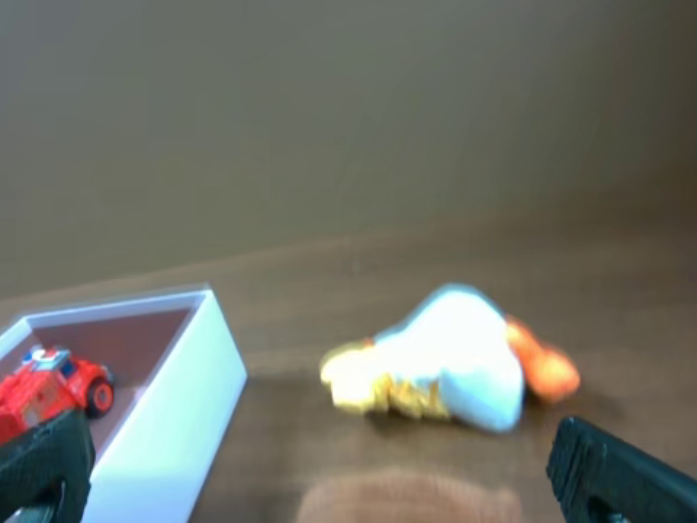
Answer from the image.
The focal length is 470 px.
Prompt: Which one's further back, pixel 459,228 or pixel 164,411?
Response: Pixel 459,228

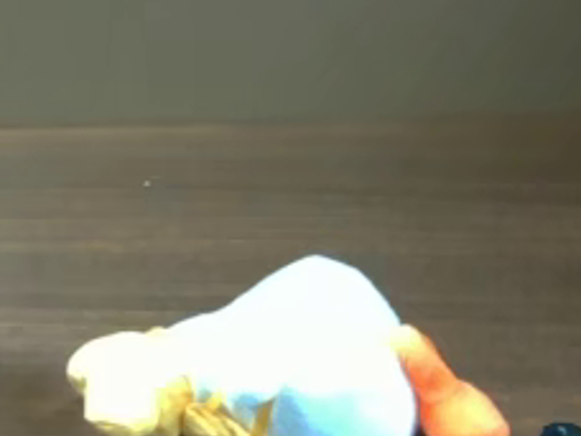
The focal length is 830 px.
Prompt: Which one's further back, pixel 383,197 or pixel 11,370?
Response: Pixel 383,197

